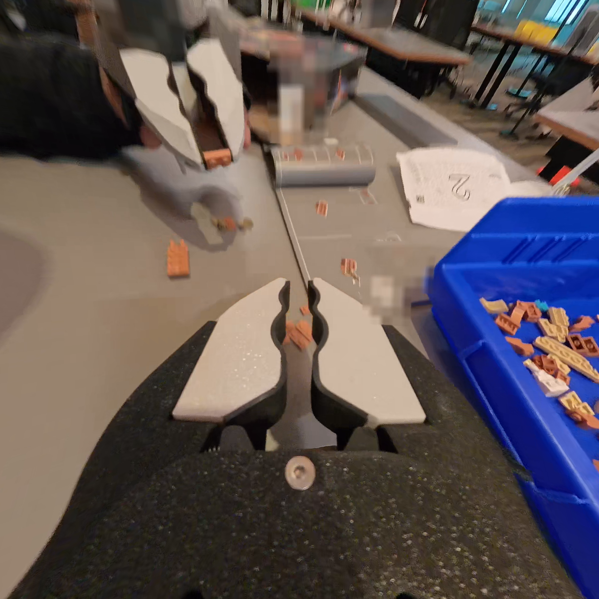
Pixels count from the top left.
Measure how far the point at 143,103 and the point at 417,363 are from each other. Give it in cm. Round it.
about 21 cm
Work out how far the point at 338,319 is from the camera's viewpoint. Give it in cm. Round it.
about 10 cm
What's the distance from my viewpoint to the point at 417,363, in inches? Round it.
about 3 in
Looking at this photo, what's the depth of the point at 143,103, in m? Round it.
about 0.16 m
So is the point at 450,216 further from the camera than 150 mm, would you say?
yes
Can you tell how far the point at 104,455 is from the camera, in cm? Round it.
about 6 cm
